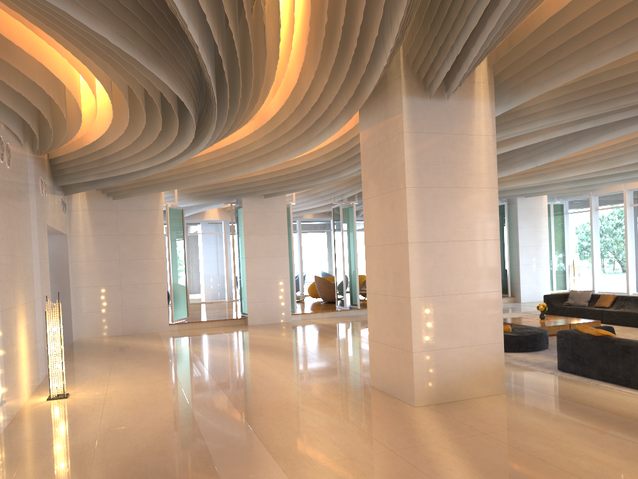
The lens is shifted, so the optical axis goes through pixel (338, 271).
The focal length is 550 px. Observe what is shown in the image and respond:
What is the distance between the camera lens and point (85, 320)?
14101 mm

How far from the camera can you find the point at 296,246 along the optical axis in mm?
23738

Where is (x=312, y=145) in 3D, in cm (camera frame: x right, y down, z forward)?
(-41, -202, 883)

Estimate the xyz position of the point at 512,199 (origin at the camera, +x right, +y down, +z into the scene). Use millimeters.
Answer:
(5887, -2435, 18661)

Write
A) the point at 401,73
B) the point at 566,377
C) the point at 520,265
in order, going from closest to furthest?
the point at 401,73 → the point at 566,377 → the point at 520,265

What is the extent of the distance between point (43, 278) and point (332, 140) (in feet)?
18.4

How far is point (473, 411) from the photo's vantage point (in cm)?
604

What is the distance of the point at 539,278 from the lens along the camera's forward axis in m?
18.8

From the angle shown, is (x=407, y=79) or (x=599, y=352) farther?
(x=599, y=352)

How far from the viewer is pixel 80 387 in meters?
8.16

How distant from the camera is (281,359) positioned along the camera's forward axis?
32.0 ft

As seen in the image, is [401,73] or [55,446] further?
[401,73]

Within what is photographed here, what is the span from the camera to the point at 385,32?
5016 mm

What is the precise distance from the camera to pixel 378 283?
23.2 feet

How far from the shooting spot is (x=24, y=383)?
7394 millimetres

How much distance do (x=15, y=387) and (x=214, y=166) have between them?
19.6ft

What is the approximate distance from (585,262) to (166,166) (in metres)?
15.0

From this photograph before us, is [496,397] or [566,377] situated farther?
[566,377]

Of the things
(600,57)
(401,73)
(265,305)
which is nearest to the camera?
(600,57)

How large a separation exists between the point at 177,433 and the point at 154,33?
3.85m

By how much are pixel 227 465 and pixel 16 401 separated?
12.1 ft

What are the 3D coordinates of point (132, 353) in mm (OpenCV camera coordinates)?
(-4153, 1664, 11152)

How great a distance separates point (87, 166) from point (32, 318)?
144 inches
